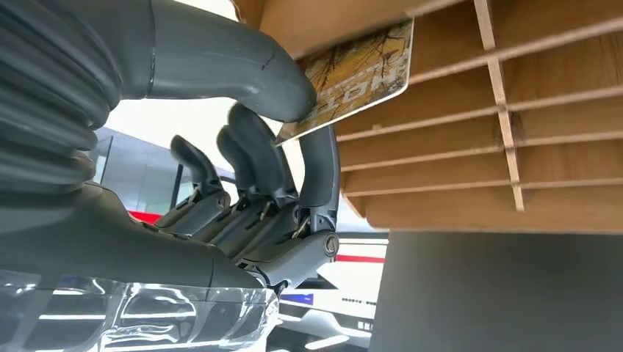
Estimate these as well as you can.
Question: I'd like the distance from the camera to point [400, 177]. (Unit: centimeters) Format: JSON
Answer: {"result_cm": 19.0}

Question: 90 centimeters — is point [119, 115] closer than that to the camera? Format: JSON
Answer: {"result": true}

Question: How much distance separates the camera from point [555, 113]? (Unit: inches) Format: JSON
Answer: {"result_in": 5.2}

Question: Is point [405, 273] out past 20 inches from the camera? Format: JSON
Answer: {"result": false}

